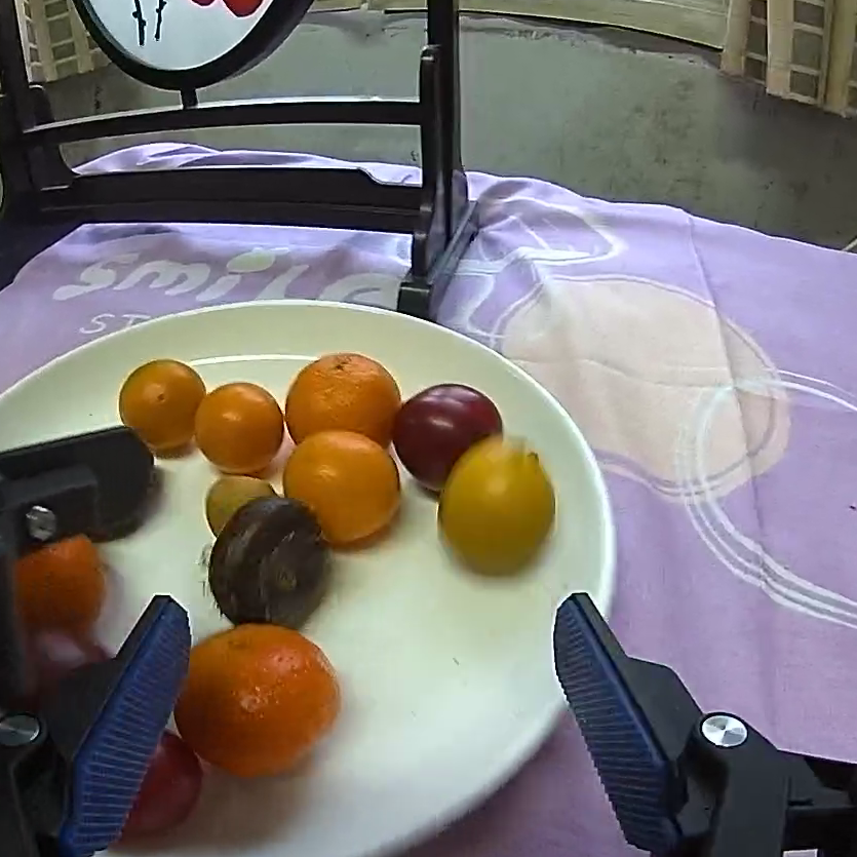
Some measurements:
- Suppose a caption reads 'the orange at <259, 699> appears on the right side of the yellow-brown round fruit at <499, 490>'. Is the caption in error?
- yes
- If you scanned the image starting at its right edge, which would you reach last, the orange at <259, 699> or the yellow-brown round fruit at <499, 490>?
- the orange
